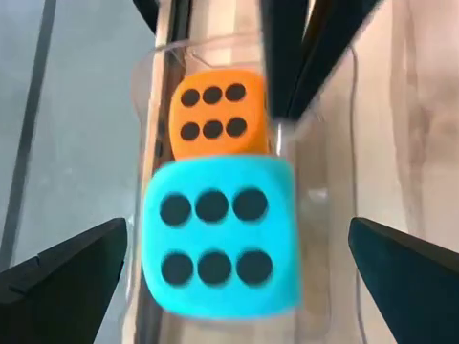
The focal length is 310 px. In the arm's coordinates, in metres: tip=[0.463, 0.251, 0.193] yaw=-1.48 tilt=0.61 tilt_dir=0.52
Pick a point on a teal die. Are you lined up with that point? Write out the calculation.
Teal die: pixel (217, 234)
Spot straight below the gripper: (255, 230)
Offset right in the image ≈ -0.018 m
Offset up in the image ≈ -0.002 m
Image right, in the arm's axes = (cos(yaw), sin(yaw)) = (cos(-1.48), sin(-1.48)) = (0.091, -0.996)
Image up, in the arm's axes = (-sin(yaw), cos(yaw)) = (0.996, 0.091)
Move = offset right * image right + offset up * image up = -0.018 * (0.091, -0.996) + (-0.002) * (0.996, 0.091) = (-0.004, 0.018) m
Target = tip + move = (0.463, 0.251) + (-0.004, 0.018) = (0.459, 0.269) m
Distance to move = sqrt((-0.004)^2 + 0.018^2) = 0.018 m
Lined up (within 0.02 m)? 0.018 < 0.02, so yes
